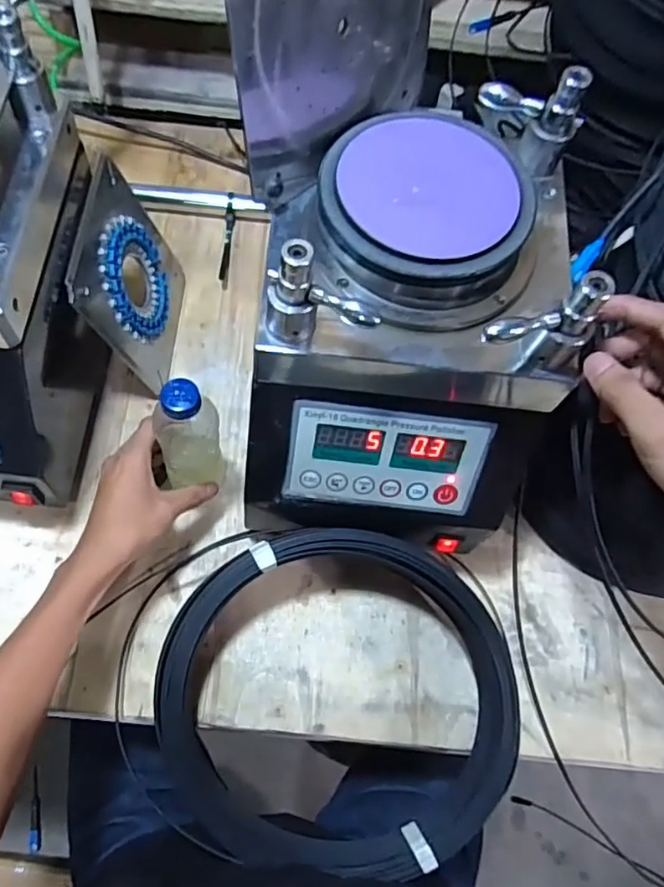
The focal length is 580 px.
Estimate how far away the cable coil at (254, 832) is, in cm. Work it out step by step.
Endpoints: (153, 705), (519, 705)
Actual size ≈ 32.0 cm
Size in the image = 519 − 153 = 366 px
Distance from the camera = focal length × actual size ÷ size in the image = 580 × 32.0 ÷ 366 = 50.7 cm
